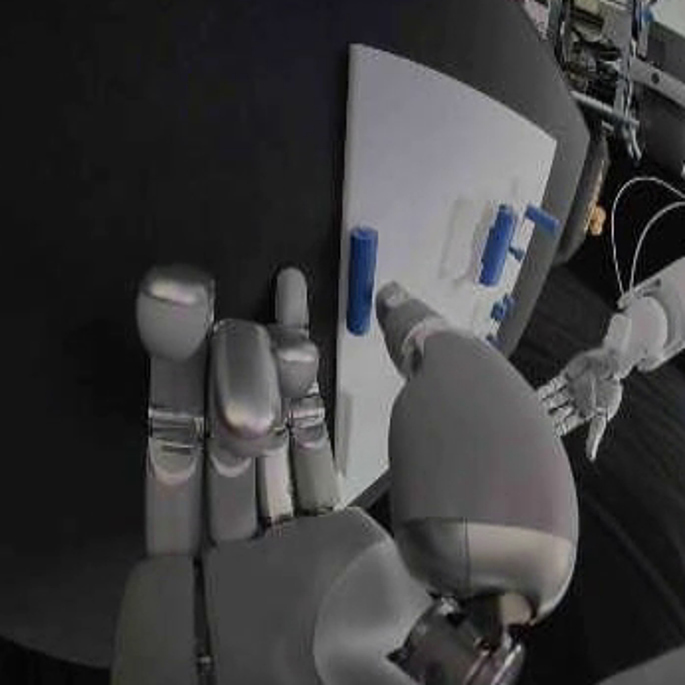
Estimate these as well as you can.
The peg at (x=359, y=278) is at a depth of 5.6 in.
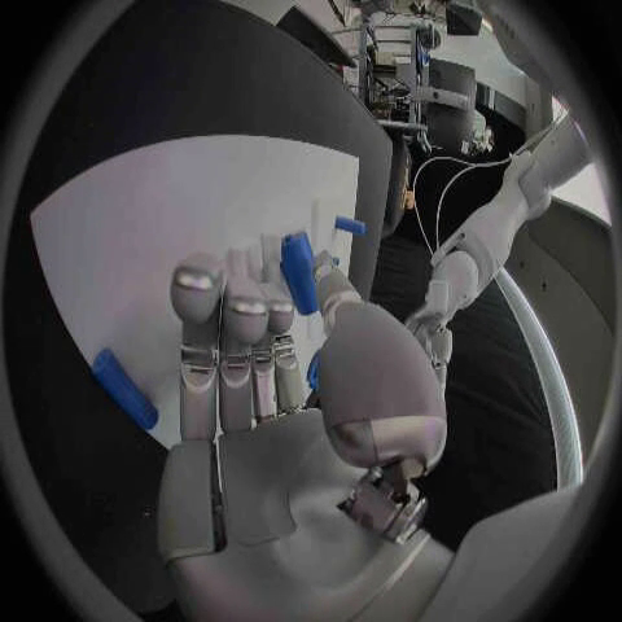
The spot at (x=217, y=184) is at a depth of 3.7 in.
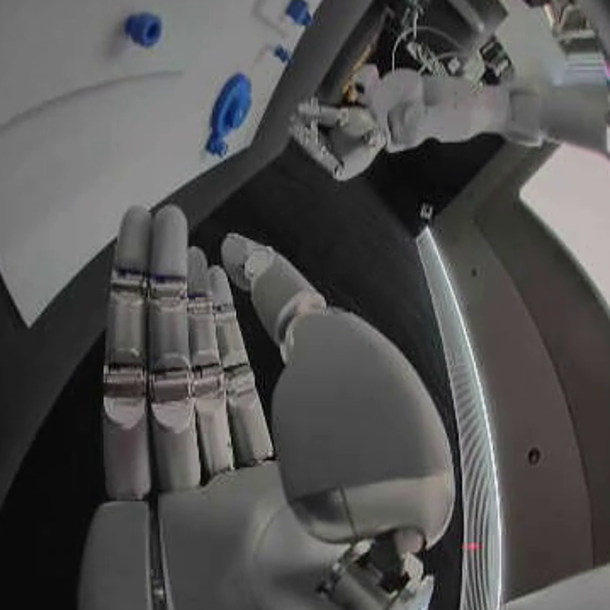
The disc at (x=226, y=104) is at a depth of 7.6 in.
